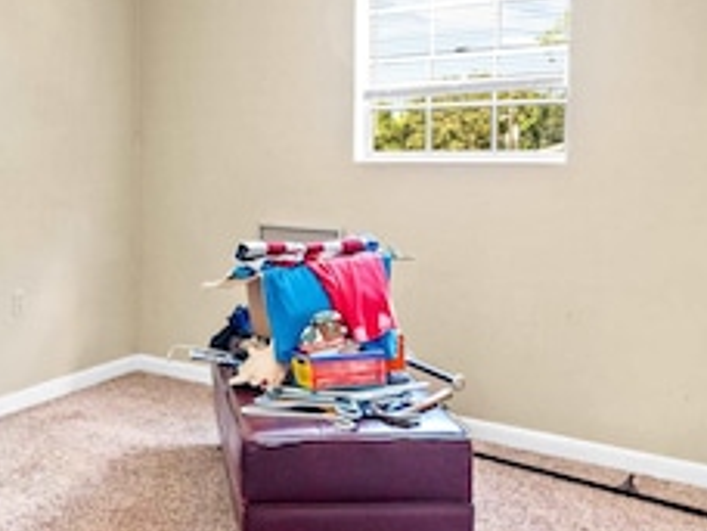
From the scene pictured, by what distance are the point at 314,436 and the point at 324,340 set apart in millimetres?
413

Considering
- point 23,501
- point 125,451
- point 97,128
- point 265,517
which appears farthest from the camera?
point 97,128

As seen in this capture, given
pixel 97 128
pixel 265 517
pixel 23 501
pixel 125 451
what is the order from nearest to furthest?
pixel 265 517, pixel 23 501, pixel 125 451, pixel 97 128

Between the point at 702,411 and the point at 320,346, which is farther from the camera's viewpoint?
the point at 702,411

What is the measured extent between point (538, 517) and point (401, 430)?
0.85m

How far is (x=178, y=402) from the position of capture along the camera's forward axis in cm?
406

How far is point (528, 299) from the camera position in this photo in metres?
3.63

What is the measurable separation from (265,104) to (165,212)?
0.84 meters

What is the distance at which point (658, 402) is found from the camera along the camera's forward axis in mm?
3474

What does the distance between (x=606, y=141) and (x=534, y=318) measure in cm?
75

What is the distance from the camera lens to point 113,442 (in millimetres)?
3465

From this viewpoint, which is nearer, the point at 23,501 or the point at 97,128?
the point at 23,501

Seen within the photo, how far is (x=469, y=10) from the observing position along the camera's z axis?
3.64m

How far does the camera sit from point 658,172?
336 centimetres

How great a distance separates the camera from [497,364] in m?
3.73

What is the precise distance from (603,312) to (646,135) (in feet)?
2.26

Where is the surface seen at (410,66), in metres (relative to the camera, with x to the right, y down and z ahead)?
(0.23, -0.90, 3.79)

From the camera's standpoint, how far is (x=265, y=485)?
92.2 inches

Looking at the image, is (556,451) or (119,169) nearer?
(556,451)

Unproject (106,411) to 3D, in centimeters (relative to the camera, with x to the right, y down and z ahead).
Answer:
(-115, 66, 385)

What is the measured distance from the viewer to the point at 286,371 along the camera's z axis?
2715 millimetres

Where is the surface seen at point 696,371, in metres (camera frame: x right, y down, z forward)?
(1.18, 0.34, 3.41)

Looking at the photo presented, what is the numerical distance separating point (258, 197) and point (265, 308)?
1.45 m
